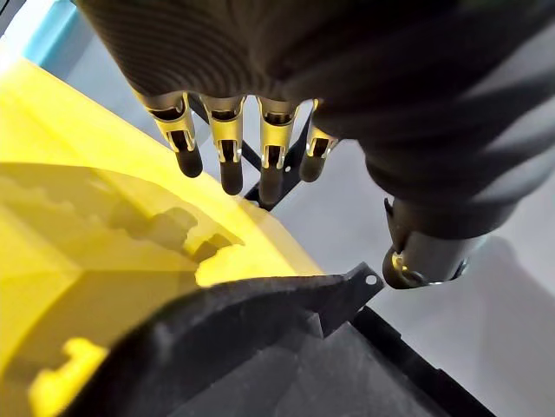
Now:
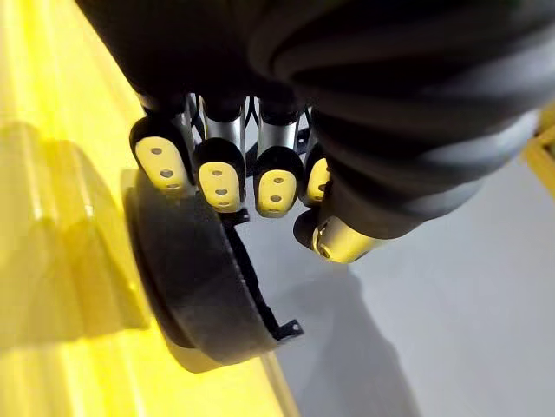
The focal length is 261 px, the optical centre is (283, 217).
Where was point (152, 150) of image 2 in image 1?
moved
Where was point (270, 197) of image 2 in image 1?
moved
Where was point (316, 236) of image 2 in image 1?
on the gripper
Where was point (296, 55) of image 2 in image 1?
on the gripper
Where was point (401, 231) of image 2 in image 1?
on the gripper
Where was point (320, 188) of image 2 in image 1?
moved
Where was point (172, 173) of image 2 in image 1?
moved
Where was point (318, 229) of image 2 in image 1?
on the gripper
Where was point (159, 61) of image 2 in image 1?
on the gripper
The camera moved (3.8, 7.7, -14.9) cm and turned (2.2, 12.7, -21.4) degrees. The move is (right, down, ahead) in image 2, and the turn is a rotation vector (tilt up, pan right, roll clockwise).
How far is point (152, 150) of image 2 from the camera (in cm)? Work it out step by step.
Same point in image 1: it moved, so can't triangulate
Depth ~ 9.4 cm
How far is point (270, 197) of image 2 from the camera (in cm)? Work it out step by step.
Same point in image 1: it moved, so can't triangulate
Depth ~ 11.2 cm
